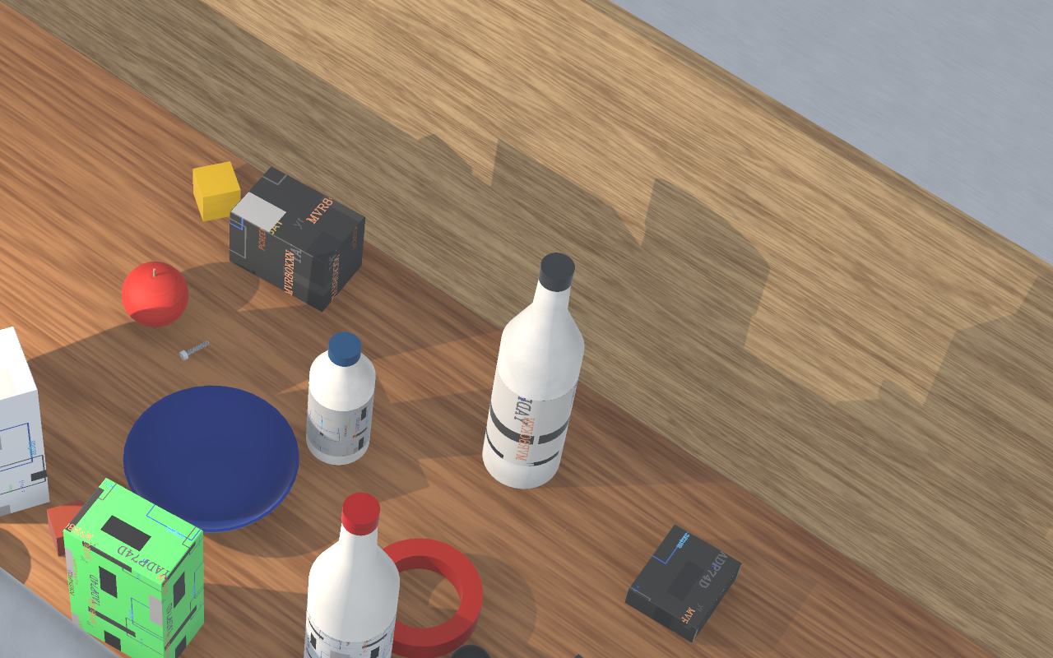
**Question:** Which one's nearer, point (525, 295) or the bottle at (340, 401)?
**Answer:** The bottle at (340, 401) is closer.

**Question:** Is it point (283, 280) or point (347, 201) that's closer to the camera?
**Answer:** Point (283, 280) is in front.

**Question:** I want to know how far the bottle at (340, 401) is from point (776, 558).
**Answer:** Roughly 0.44 meters.

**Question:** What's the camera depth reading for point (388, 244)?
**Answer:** Approximately 2.83 meters.

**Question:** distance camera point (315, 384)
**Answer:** Depth: 2.14 meters.

